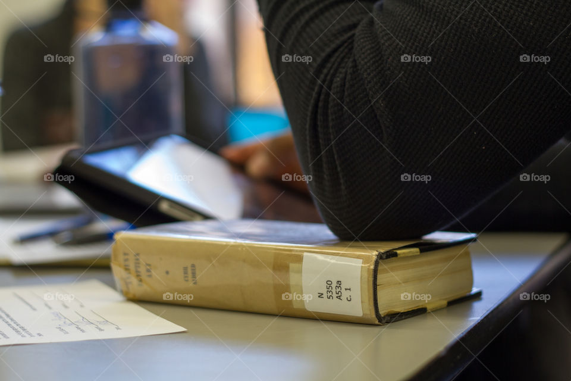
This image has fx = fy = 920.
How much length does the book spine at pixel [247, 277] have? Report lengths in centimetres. 21.2 cm
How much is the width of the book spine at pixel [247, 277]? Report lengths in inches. 2.0 in
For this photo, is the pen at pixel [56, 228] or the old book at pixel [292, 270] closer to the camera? the old book
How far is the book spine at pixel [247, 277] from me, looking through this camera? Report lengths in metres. 0.737 m
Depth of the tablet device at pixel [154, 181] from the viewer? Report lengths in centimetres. 96.3 cm
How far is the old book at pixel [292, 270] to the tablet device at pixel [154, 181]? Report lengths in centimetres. 29.2 cm
